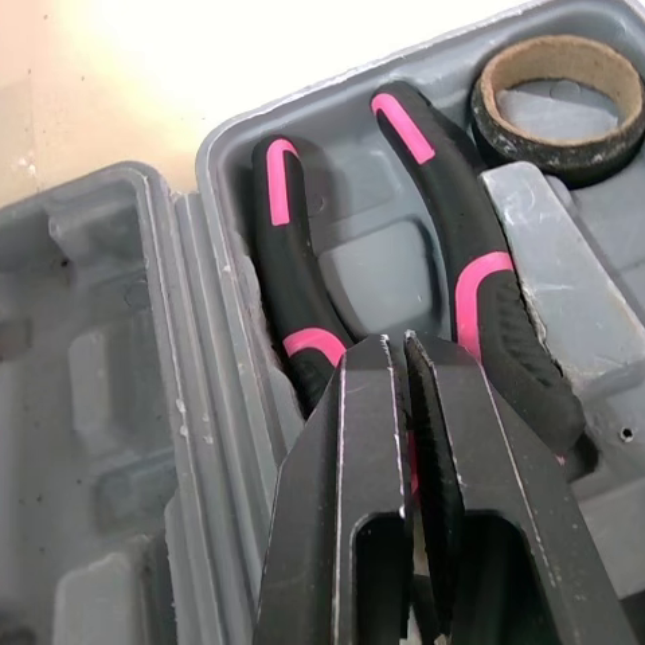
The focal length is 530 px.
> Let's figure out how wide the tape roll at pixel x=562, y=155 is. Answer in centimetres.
4.0 centimetres.
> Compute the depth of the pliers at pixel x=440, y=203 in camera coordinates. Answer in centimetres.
11.6 centimetres.
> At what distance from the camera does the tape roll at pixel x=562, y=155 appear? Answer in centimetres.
11.6 centimetres.
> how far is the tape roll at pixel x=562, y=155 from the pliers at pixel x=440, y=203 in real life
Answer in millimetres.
29 millimetres.
